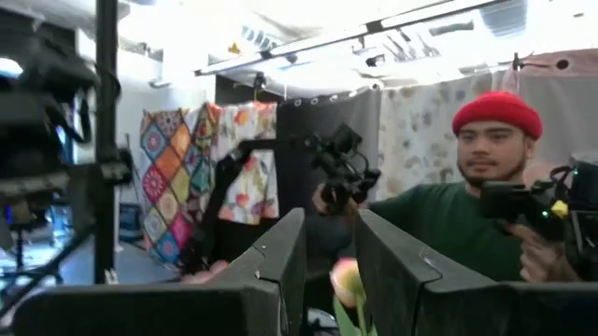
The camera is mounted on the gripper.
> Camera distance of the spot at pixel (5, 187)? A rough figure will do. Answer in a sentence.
Looking through the camera, the spot at pixel (5, 187) is about 0.3m away.
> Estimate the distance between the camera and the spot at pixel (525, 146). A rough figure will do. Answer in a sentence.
Seen from the camera, the spot at pixel (525, 146) lies at a depth of 0.7m.
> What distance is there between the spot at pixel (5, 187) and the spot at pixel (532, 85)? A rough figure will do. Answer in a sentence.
From the spot at pixel (5, 187) to the spot at pixel (532, 85) it is 1.8m.
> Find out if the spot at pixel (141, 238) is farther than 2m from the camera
Yes.
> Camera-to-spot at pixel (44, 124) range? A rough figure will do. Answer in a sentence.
Looking through the camera, the spot at pixel (44, 124) is about 0.3m away.
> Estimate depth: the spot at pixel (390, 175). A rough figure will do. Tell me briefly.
The depth at the spot at pixel (390, 175) is 2.0m.
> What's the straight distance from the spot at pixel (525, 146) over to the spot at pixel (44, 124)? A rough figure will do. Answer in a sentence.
Measured in 3D, the distance from the spot at pixel (525, 146) to the spot at pixel (44, 124) is 0.9m.
